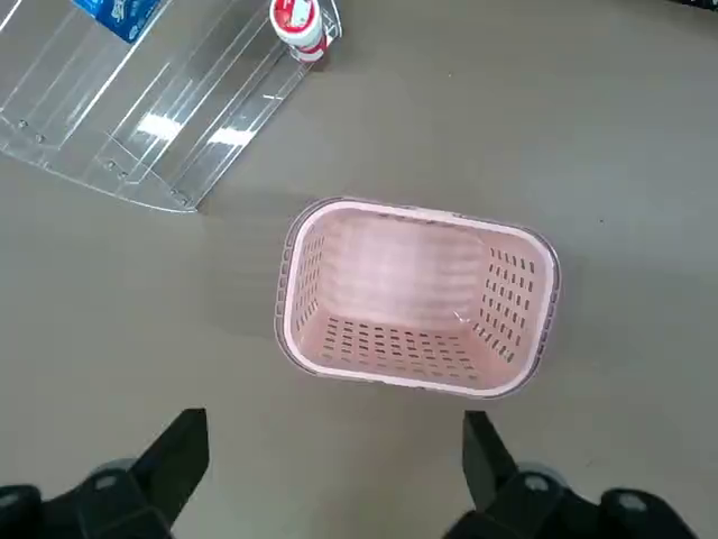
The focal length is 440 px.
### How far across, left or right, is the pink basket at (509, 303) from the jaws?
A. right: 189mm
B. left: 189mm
A

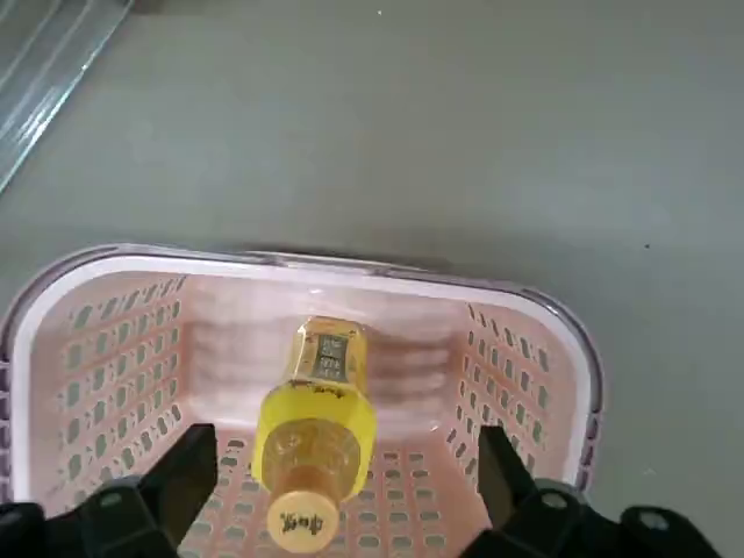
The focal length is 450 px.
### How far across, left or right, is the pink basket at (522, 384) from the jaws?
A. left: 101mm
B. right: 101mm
B

